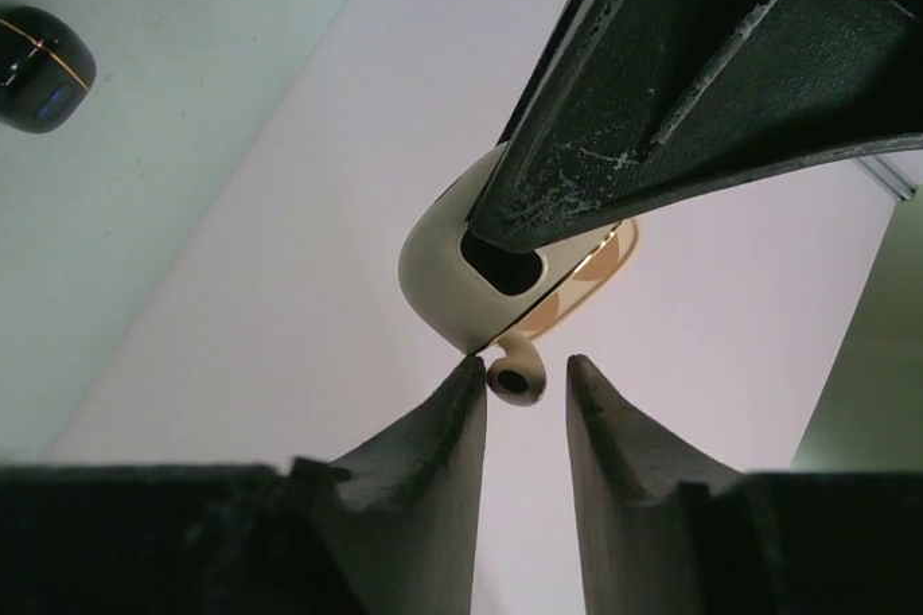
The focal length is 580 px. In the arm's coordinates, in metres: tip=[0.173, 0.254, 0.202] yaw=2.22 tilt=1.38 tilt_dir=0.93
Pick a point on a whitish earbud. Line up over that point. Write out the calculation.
Whitish earbud: pixel (518, 378)
Where the gripper would land: (423, 308)
Offset right in the image ≈ 0.002 m
Offset up in the image ≈ 0.011 m (measured parallel to the ground, though from here the point appears below the landing spot)
Image right, in the arm's axes = (cos(yaw), sin(yaw)) = (cos(2.22), sin(2.22)) = (-0.605, 0.797)
Image up, in the arm's axes = (-sin(yaw), cos(yaw)) = (-0.797, -0.605)
Move = offset right · image right + offset up · image up = 0.002 · (-0.605, 0.797) + 0.011 · (-0.797, -0.605) = (-0.010, -0.005) m
Target = tip + move = (0.173, 0.254) + (-0.010, -0.005) = (0.163, 0.249) m
Distance to move = √((-0.010)² + (-0.005)²) = 0.011 m
Lined up already (within 0.02 m)? 0.011 < 0.02, so yes
